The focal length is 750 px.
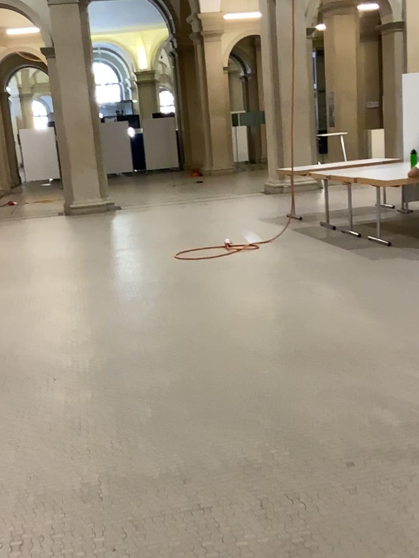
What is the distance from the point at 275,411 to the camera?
12.8ft

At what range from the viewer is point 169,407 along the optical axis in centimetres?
406

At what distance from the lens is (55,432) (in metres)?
3.85

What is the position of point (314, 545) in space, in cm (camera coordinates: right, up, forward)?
(37, -95, 266)

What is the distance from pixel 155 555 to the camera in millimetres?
2670

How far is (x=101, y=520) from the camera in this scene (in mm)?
2937

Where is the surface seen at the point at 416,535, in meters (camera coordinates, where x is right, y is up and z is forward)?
(0.74, -0.91, 2.68)

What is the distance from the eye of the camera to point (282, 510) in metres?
2.92

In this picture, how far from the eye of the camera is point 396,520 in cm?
278

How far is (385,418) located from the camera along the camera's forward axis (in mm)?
3717

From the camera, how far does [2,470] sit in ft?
11.3
